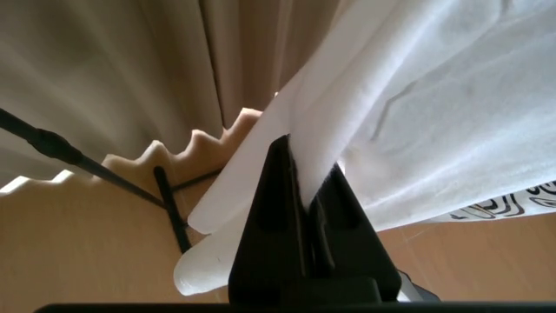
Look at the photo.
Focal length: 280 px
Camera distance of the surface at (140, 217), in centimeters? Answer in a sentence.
The distance between the lens and the surface at (140, 217) is 116.8 cm.
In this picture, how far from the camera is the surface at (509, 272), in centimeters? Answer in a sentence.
From where the picture was taken, the surface at (509, 272) is about 125.8 cm away.
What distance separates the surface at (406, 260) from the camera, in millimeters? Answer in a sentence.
Along the camera's viewing axis, the surface at (406, 260) is 1235 mm out.
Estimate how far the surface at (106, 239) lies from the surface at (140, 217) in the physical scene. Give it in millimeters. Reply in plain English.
Straight-line distance, the surface at (140, 217) to the surface at (106, 239): 148 mm.
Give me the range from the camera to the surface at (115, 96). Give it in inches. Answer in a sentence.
The range from the camera to the surface at (115, 96) is 31.6 in.
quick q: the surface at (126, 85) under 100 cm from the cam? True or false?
True
